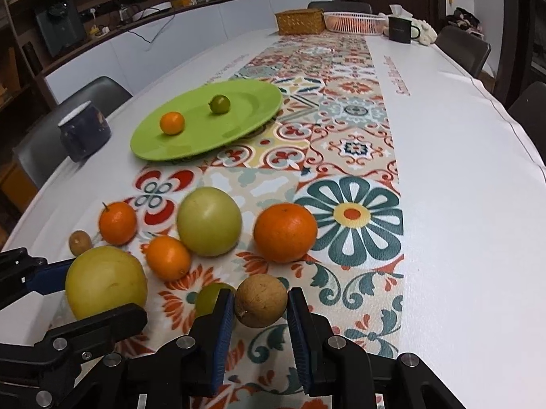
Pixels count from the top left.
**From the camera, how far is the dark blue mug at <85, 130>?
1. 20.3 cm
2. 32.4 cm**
2

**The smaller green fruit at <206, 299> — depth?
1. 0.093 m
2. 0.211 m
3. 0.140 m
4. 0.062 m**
3

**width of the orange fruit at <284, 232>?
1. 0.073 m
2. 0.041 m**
2

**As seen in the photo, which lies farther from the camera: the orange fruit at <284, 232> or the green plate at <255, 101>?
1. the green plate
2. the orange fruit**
1

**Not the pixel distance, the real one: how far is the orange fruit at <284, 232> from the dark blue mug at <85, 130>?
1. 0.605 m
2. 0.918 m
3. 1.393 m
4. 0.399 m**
4

